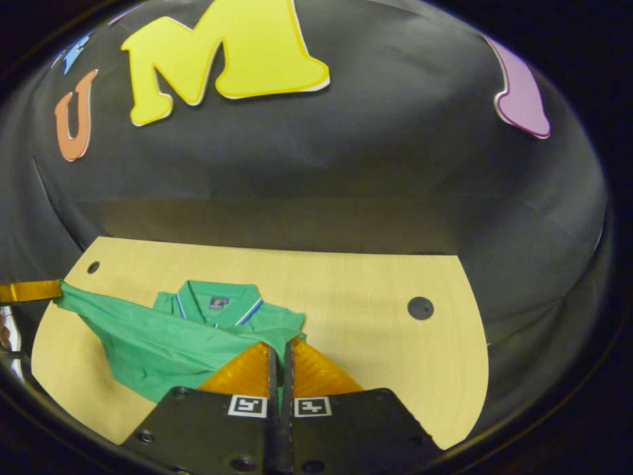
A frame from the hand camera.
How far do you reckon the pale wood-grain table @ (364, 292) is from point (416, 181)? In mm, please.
243 mm

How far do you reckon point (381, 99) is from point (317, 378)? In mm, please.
297 mm

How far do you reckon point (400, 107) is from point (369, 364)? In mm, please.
407 mm

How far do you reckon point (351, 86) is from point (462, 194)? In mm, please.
249 mm

